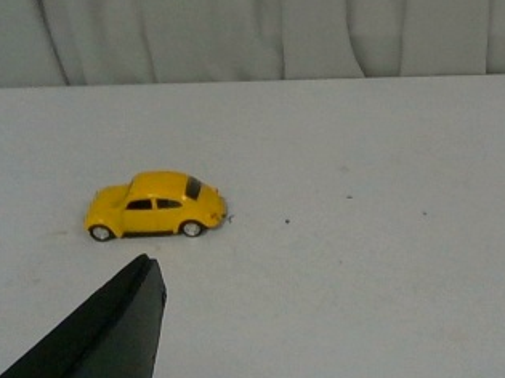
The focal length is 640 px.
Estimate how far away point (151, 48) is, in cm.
64.5
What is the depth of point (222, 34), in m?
0.641
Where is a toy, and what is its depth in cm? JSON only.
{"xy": [164, 201], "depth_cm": 44.4}
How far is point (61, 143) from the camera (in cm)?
62.4
